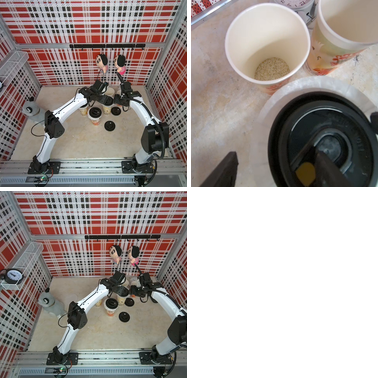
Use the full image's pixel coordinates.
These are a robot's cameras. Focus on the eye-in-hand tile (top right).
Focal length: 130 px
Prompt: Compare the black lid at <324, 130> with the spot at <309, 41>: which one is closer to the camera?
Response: black lid at <324, 130>

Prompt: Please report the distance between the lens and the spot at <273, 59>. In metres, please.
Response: 0.249

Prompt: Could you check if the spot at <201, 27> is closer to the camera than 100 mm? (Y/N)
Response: N

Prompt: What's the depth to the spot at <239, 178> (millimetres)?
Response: 266

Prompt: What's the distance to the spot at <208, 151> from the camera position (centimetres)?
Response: 27.0

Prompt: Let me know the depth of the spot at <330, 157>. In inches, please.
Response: 4.1

